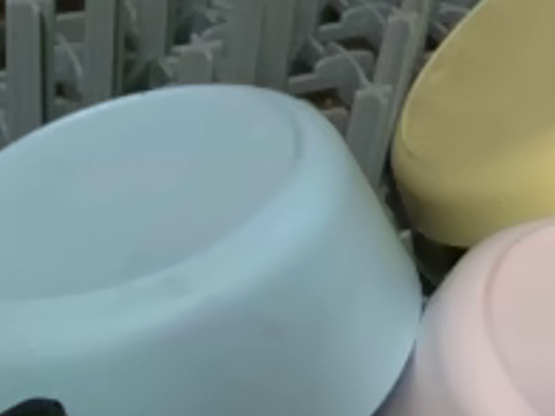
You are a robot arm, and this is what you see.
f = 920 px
<question>Find the depth of the spot at [83, 372].
1. 0.181 meters
2. 0.357 meters
3. 0.703 meters
4. 0.092 meters</question>
<answer>1.</answer>
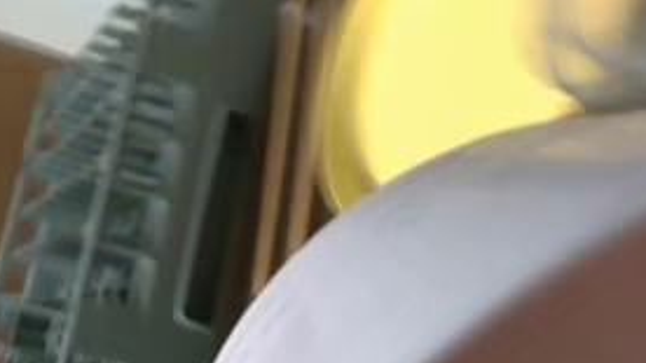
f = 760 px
<question>Find the depth of the spot at [370, 268].
1. 0.079 meters
2. 0.039 meters</question>
<answer>1.</answer>
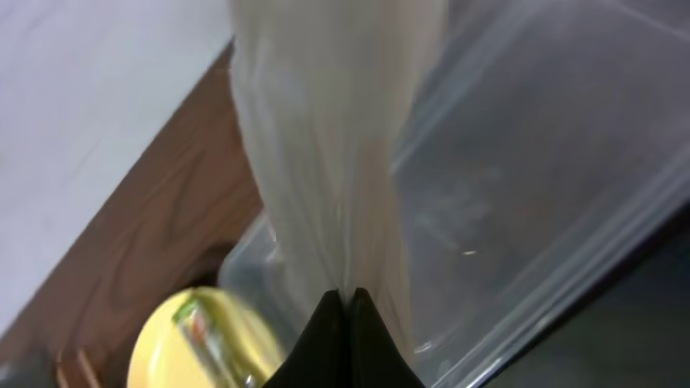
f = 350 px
<question>Find the depth of the spot at [322, 32].
1. 0.310 meters
2. 0.216 meters</question>
<answer>1.</answer>
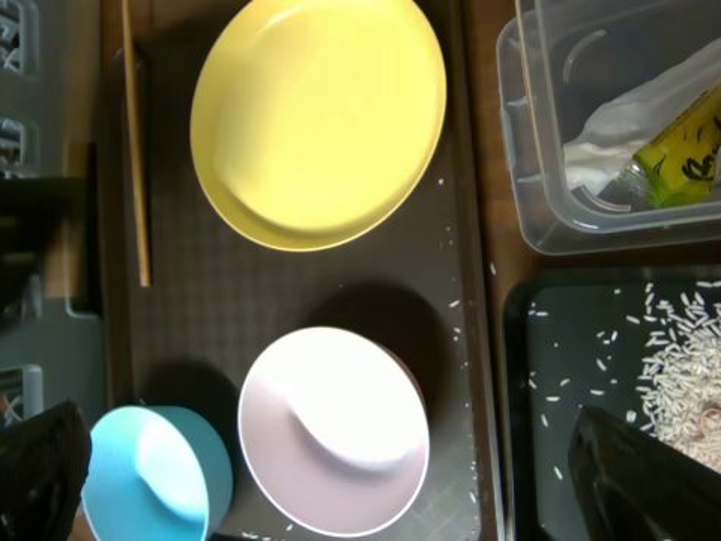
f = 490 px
<question>Find the depth of the napkin at [621, 122].
1. 0.385 meters
2. 0.253 meters</question>
<answer>2.</answer>
